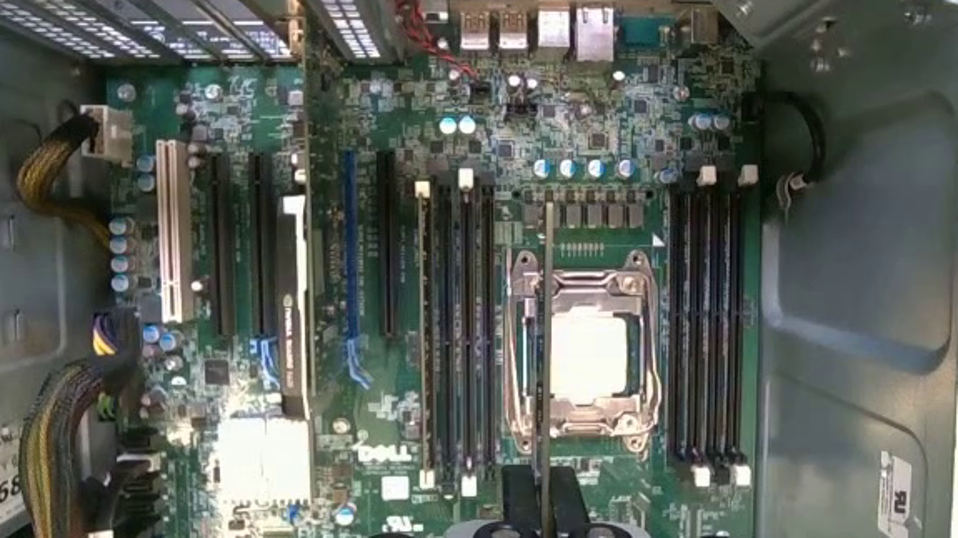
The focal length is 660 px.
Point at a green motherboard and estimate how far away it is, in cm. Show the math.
Position in the image: (498, 149)
Edge pixels: (143, 346), (758, 287)
Apparent size = sqrt((758 - 143)**2 + (346 - 287)**2) = 618 px
True size ~ 30.5 cm
Distance from the camera = focal length * true size / apparent size = 660 * 30.5 / 618 = 32.6 cm
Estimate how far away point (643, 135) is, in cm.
32.6
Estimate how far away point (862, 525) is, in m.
0.247
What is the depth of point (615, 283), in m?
0.327
